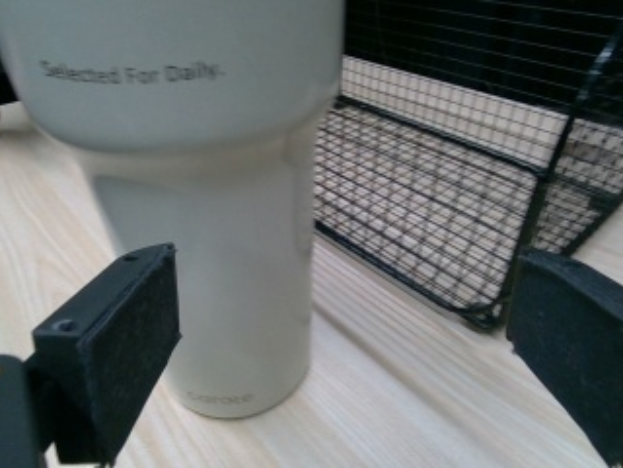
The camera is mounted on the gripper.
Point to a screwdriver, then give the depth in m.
I can't see the screwdriver here.
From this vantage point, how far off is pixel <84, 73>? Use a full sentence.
Measured from the camera, pixel <84, 73> is 0.093 meters away.
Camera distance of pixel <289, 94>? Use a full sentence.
The depth of pixel <289, 94> is 0.109 meters.
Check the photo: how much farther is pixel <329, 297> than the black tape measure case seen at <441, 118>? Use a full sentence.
I'd need a view that shows the black tape measure case, and this one doesn't.
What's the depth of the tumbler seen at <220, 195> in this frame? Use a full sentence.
The estimated depth of the tumbler seen at <220, 195> from the camera is 0.123 meters.
